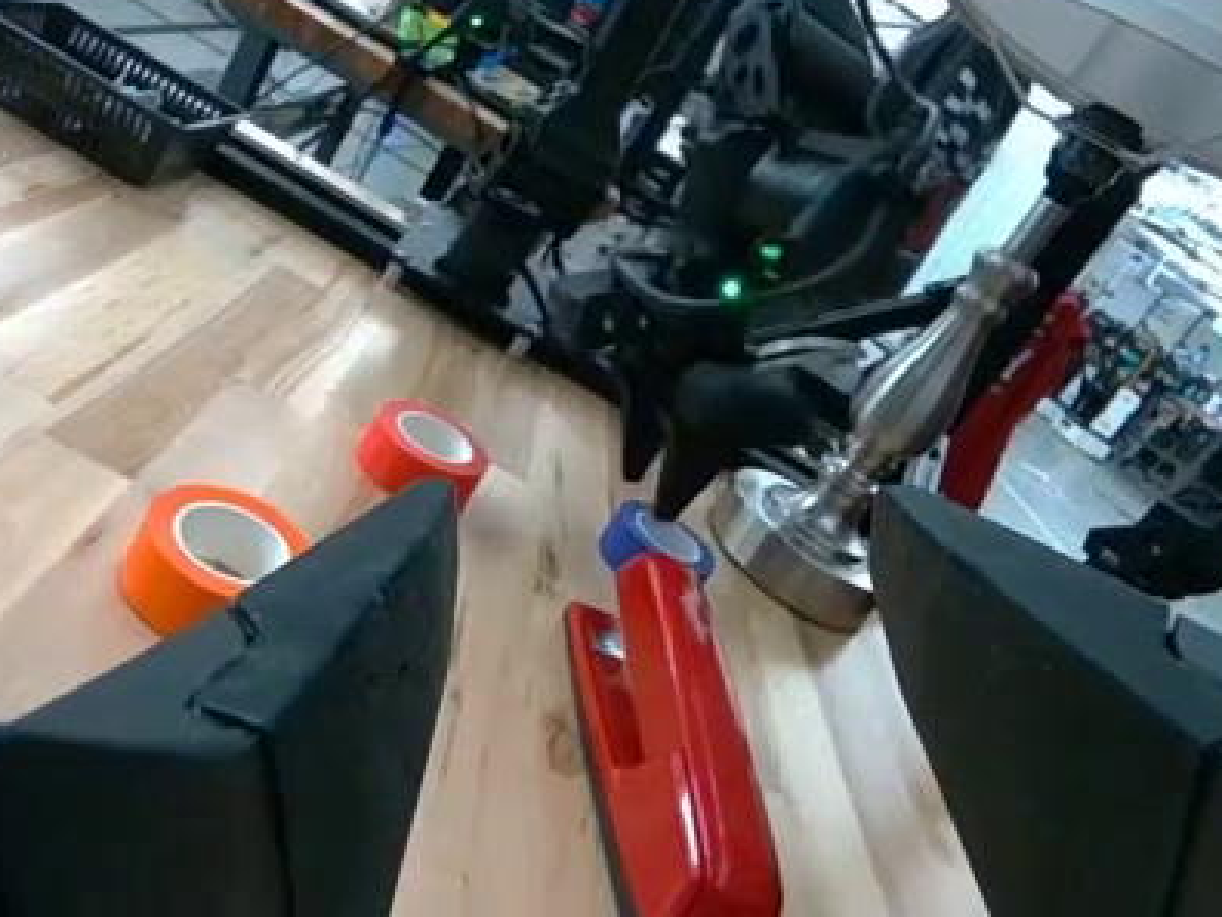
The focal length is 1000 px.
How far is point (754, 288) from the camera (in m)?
0.49
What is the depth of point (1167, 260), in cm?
434.8
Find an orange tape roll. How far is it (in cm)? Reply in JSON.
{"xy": [217, 535], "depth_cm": 36.4}
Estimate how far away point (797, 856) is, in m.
0.42
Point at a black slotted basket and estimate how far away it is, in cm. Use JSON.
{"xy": [47, 63], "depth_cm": 60.5}
